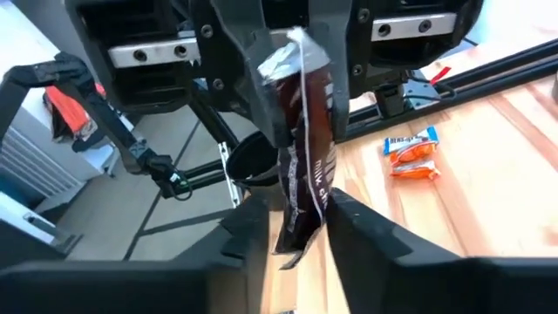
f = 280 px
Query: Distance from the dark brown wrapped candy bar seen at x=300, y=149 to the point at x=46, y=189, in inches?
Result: roughly 185.3 in
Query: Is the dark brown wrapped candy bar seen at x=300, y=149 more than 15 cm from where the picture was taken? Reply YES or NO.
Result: NO
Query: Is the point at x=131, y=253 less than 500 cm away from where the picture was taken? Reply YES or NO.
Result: YES
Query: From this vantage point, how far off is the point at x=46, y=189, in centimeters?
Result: The point at x=46, y=189 sits about 366.1 cm away.
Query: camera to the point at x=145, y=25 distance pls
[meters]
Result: It's roughly 0.136 m from the lens.
